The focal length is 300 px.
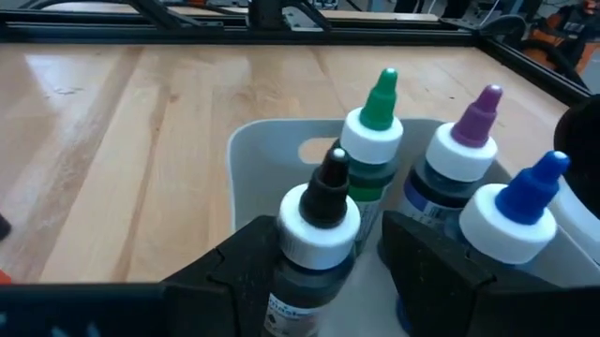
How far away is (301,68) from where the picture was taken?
0.404m

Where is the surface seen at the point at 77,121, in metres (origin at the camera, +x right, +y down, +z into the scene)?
(-0.211, -0.046, 0.284)

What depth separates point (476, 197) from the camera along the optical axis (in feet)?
0.369

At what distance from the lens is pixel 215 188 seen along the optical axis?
0.236 m

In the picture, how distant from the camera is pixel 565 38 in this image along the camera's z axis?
2063 millimetres

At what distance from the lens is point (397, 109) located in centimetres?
34.8

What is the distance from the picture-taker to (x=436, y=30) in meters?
0.542

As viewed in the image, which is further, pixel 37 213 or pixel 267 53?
pixel 267 53

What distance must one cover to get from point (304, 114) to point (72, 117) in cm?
22.5

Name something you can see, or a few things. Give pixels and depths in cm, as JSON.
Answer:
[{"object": "black-tipped bottle", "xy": [316, 235], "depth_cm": 9.2}]

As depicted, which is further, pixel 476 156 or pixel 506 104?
pixel 506 104

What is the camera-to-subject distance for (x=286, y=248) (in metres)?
0.097

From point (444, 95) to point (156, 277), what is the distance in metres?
0.368

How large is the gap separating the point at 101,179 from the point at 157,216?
0.207ft

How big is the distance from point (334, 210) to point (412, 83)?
361mm

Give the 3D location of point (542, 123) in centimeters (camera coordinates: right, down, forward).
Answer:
(28.1, -5.5, 35.2)

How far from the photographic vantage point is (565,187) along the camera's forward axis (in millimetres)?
248

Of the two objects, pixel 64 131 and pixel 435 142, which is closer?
pixel 435 142
